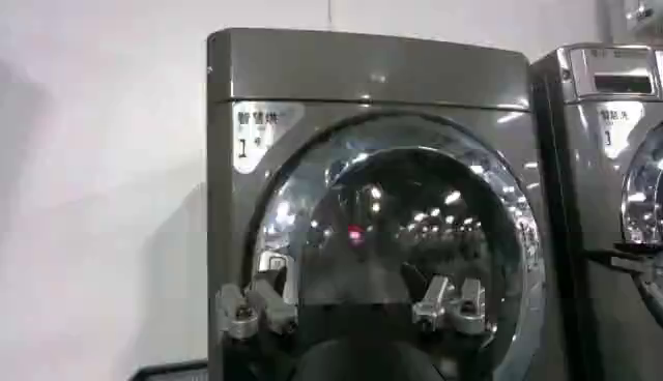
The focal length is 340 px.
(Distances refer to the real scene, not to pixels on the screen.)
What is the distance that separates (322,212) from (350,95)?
0.727ft

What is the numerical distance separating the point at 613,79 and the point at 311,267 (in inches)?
28.89

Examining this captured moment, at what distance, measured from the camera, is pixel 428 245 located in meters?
0.66

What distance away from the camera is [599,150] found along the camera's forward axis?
27.00 inches

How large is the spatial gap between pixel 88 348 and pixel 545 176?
1.48m

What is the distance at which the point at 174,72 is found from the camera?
53.17 inches

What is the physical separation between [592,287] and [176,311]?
1235 millimetres

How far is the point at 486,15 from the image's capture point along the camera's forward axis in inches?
73.93

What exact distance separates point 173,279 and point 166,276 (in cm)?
2.6

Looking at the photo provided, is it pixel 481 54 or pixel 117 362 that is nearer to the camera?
pixel 481 54

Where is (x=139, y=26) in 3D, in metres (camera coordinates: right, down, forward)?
(-0.754, -0.653, 1.345)

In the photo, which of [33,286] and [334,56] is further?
[33,286]

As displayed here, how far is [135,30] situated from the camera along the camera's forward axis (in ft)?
4.40

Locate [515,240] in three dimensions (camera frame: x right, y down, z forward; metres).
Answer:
(0.351, 0.094, 0.640)

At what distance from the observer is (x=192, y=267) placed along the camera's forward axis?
126.5 centimetres

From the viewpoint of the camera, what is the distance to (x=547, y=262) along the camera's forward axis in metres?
0.69

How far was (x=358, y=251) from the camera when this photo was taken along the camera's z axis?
0.65 metres

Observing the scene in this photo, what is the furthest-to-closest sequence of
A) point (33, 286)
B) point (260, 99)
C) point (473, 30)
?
point (473, 30), point (33, 286), point (260, 99)

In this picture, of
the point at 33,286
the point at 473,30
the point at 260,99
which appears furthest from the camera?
the point at 473,30

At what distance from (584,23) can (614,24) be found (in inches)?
11.27

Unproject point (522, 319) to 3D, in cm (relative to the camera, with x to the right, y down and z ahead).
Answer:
(35.1, 23.3, 61.5)

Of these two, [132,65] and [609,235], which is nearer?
[609,235]

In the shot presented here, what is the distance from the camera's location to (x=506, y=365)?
0.60 meters
